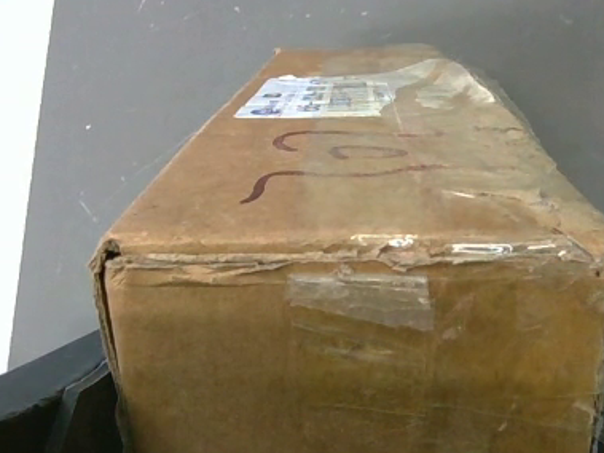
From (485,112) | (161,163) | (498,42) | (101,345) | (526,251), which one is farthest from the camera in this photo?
(161,163)

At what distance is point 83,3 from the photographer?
640 millimetres

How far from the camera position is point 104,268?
0.08 meters

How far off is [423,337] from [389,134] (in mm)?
59

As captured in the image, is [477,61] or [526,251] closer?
[526,251]

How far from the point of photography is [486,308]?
7.8 centimetres

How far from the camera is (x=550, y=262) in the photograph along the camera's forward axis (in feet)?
0.25

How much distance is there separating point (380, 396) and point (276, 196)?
0.105 feet

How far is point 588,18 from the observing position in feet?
0.86

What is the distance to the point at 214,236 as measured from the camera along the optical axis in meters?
0.08

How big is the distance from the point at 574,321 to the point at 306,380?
0.04 m

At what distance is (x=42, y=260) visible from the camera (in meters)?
0.64

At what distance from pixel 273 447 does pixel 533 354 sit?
1.48 inches

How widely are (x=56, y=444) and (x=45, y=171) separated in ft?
2.06

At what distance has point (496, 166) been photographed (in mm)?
105

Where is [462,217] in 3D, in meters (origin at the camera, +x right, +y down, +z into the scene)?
(0.022, -0.001, 0.082)

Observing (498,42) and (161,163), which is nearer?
(498,42)

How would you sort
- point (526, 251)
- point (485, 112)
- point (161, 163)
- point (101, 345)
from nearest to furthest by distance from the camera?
1. point (526, 251)
2. point (101, 345)
3. point (485, 112)
4. point (161, 163)

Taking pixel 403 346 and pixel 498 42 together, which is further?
pixel 498 42

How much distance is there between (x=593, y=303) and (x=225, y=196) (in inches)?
2.11

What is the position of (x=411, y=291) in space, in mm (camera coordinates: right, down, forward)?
(14, 8, 78)

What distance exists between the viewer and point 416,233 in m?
0.08

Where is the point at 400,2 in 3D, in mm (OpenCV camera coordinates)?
(55, -125, 342)
